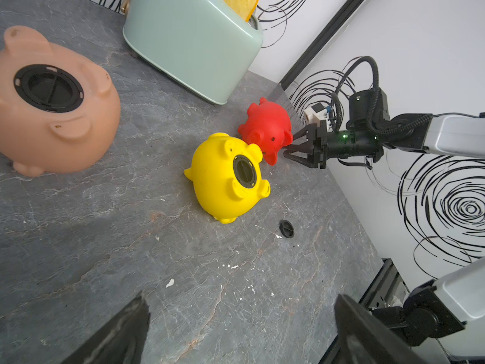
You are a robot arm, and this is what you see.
Relative to the end effector, the red piggy bank falls on the right.
The lateral and vertical move bringing the gripper in line with the mint-green toaster is 84 mm to the left and 142 mm up.
Along where the gripper points, the separation between its tips and the mint-green toaster is 366 mm.
